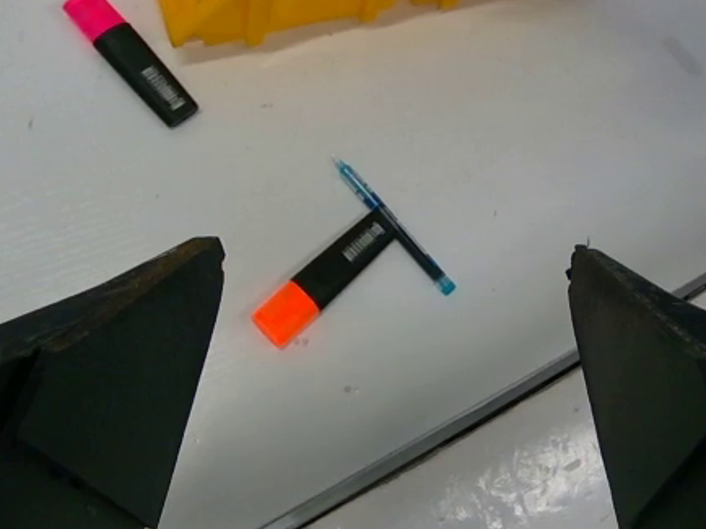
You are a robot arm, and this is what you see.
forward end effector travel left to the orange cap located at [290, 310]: 10.1 cm
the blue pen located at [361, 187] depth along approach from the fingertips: 19.1 cm
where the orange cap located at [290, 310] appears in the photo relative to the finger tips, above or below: below
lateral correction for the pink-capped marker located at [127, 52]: left by 18.1 cm
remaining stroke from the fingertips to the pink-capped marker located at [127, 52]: 23.8 cm
